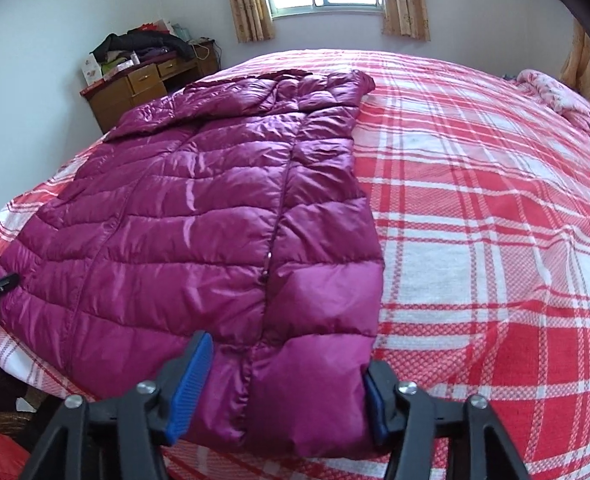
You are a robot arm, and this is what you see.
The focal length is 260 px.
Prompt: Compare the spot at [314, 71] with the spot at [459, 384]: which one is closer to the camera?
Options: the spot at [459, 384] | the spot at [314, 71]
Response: the spot at [459, 384]

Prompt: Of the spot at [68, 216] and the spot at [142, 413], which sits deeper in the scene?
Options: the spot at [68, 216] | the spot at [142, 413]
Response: the spot at [68, 216]

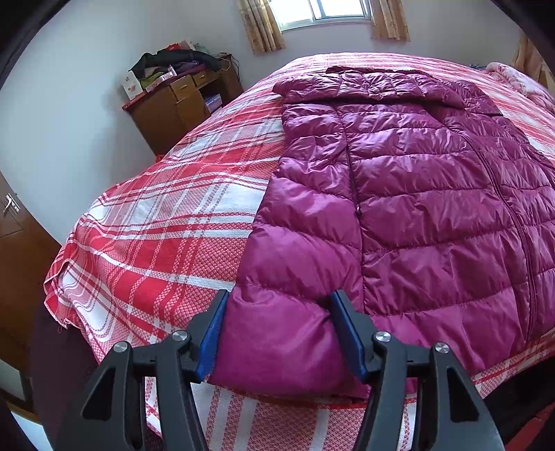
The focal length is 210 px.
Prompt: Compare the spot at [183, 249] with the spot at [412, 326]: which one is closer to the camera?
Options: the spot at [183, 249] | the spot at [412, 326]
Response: the spot at [412, 326]

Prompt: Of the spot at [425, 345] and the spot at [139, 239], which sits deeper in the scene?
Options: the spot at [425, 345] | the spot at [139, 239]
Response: the spot at [139, 239]

